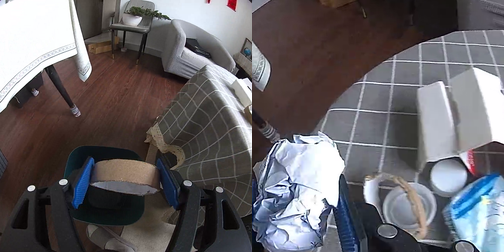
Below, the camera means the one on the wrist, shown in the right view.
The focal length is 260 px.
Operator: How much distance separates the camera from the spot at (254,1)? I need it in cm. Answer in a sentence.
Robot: The camera is separated from the spot at (254,1) by 183.4 cm.
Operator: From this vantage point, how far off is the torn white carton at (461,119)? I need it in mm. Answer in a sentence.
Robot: Looking through the camera, the torn white carton at (461,119) is about 202 mm away.
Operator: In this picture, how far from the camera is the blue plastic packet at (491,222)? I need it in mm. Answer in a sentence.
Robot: Along the camera's viewing axis, the blue plastic packet at (491,222) is 174 mm out.
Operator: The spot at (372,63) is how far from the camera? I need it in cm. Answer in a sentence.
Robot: Measured from the camera, the spot at (372,63) is 117.4 cm away.
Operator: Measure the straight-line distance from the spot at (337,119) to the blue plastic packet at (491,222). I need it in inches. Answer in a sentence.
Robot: The Euclidean distance from the spot at (337,119) to the blue plastic packet at (491,222) measures 7.1 in.
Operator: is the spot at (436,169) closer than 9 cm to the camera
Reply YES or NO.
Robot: NO
